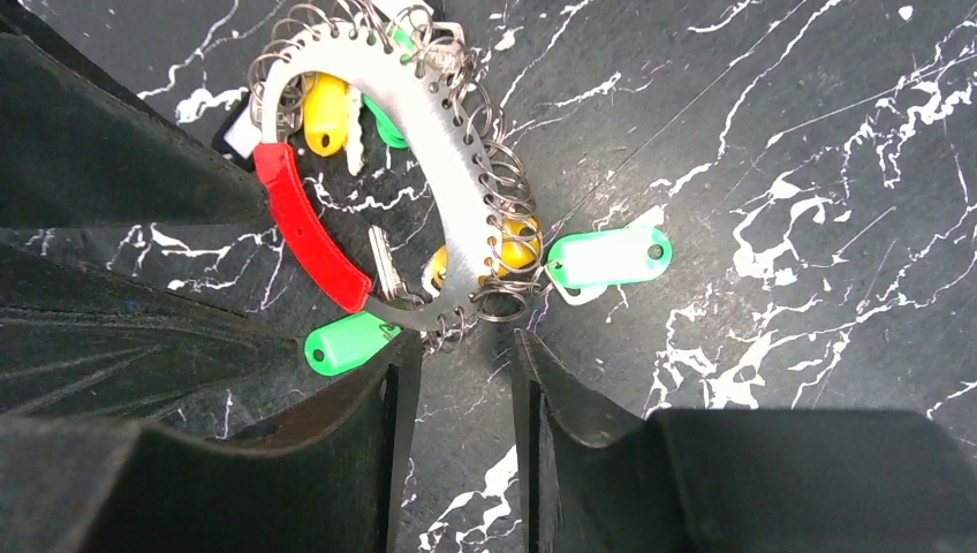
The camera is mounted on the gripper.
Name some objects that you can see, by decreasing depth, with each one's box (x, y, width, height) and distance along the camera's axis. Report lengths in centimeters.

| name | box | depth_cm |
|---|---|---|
| silver key | [369, 226, 39, 76] | 21.8 |
| yellow key tag | [303, 74, 46, 83] | 21.0 |
| green key tag | [363, 28, 52, 121] | 20.5 |
| yellow key tag | [425, 219, 115, 70] | 20.1 |
| green key tag | [547, 227, 125, 62] | 19.8 |
| metal key ring holder | [249, 0, 292, 350] | 19.4 |

